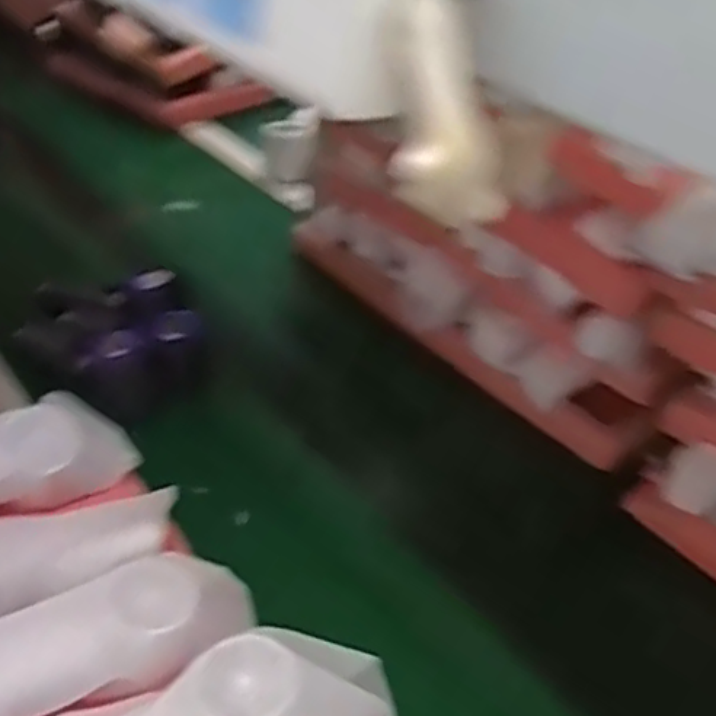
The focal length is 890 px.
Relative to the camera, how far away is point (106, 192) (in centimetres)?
150.3

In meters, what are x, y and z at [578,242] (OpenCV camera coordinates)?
(0.161, -0.083, 0.707)

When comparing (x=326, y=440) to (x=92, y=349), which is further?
(x=326, y=440)

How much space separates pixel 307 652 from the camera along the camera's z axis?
46.4 centimetres

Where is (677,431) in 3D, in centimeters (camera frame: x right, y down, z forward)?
(23.1, 5.7, 68.8)

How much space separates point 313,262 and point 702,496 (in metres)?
0.466

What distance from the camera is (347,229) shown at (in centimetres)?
95.7

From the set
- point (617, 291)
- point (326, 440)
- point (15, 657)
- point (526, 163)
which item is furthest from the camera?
point (326, 440)

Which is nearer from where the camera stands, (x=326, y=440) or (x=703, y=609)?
(x=703, y=609)

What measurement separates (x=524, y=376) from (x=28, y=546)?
0.447 metres

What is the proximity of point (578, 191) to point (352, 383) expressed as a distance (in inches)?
15.42

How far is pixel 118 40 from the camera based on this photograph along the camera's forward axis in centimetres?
140.4

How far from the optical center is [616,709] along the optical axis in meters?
0.713

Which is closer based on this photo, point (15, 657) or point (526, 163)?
point (526, 163)

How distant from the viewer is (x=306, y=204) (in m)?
1.101

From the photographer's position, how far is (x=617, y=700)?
71.4cm

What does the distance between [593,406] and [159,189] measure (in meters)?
0.957

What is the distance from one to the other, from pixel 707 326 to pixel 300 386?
1.589 ft

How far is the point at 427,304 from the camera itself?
84.7 centimetres

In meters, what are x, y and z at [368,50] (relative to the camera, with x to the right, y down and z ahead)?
(0.001, -0.073, 0.226)

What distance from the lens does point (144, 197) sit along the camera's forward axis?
1507 millimetres

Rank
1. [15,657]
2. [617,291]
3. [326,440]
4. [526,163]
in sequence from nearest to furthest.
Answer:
[526,163], [15,657], [617,291], [326,440]

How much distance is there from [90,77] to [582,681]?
3.730 ft
